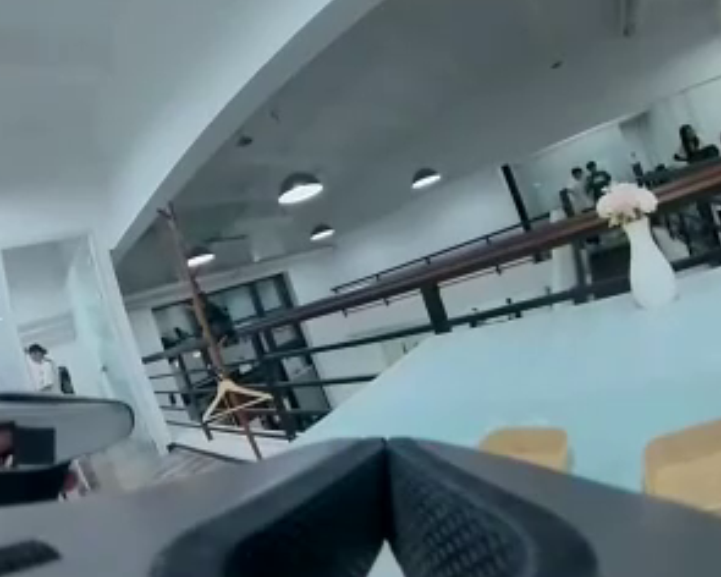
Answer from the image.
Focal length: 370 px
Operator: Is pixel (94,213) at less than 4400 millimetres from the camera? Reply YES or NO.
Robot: YES
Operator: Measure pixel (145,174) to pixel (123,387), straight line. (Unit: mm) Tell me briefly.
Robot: In the real scene, pixel (145,174) and pixel (123,387) are separated by 2259 millimetres, point to point.
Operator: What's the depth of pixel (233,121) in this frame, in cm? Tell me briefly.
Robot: Pixel (233,121) has a depth from the camera of 195.0 centimetres.
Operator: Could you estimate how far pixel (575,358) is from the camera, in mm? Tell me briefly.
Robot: Looking through the camera, pixel (575,358) is about 643 millimetres away.
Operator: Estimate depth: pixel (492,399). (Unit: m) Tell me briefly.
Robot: From the lens, pixel (492,399) is about 0.632 metres away.
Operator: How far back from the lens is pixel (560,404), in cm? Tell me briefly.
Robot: Measured from the camera, pixel (560,404) is 51.7 centimetres away.
